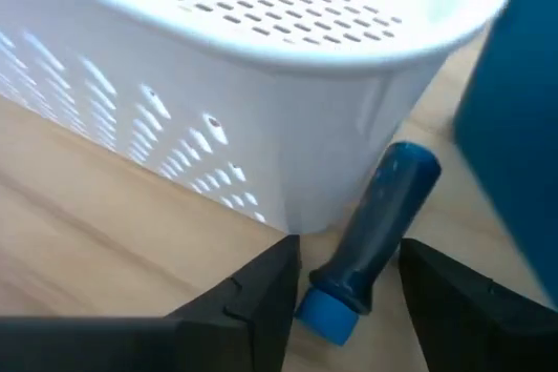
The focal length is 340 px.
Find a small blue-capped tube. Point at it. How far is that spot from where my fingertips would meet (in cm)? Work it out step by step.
Where the fingertips would meet: pixel (356, 249), depth ≈ 10.9 cm
Small blue-capped tube: pixel (373, 242), depth ≈ 9.0 cm
Ahead = object depth − fingertip depth = 9.0 − 10.9 = -1.9 cm
Right of the fingertips ≈ 0.3 cm
Down from the fingertips ≈ -0.5 cm
Straight-line distance = √(ahead² + right² + down²) = √((-1.9)² + 0.3² + (-0.5)²) = 2.0 cm
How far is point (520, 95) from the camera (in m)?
0.092
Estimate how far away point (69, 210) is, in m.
0.108
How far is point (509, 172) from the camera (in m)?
0.107
